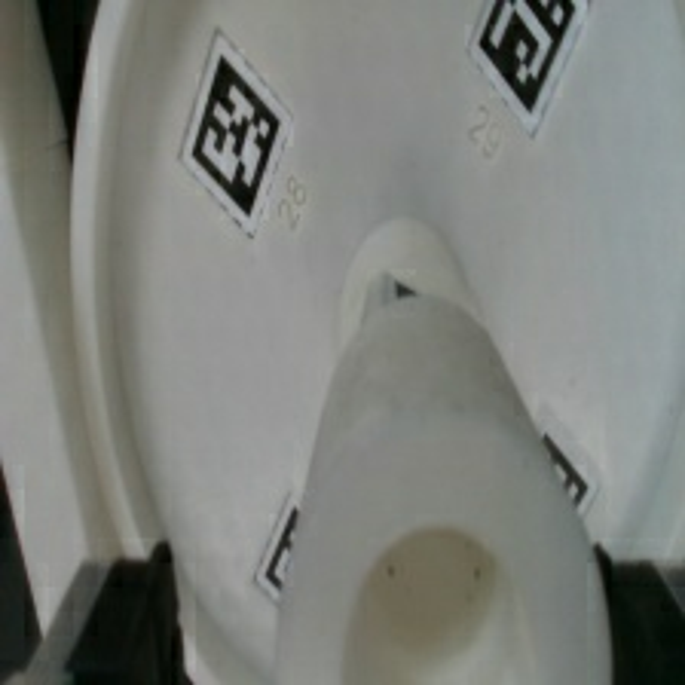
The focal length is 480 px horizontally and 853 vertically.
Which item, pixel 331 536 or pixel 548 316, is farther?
pixel 548 316

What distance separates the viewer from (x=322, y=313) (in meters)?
0.16

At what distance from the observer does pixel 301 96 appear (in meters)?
0.14

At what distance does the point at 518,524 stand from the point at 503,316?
0.10m

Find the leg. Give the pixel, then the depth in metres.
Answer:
(429, 460), 0.057 metres

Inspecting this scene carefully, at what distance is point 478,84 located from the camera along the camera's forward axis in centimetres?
14.2

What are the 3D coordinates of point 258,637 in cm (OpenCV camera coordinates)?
(-3.3, 6.2, 17.7)

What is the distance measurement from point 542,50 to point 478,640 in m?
0.10

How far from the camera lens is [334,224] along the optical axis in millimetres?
150

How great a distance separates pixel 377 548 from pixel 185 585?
130 mm

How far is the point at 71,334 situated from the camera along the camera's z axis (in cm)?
14.2

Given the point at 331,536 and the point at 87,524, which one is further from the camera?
the point at 87,524

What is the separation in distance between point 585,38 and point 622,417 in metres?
0.07

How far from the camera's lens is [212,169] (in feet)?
0.48

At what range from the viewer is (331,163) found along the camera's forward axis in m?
0.15

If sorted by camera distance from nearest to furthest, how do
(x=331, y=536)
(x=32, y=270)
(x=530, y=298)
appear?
(x=331, y=536) → (x=32, y=270) → (x=530, y=298)

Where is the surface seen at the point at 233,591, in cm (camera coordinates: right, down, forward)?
(-4.1, 5.1, 17.4)

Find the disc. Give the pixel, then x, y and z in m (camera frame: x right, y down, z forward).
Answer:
(215, 337), at (-0.043, 0.000, 0.157)

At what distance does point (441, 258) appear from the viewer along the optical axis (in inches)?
5.91
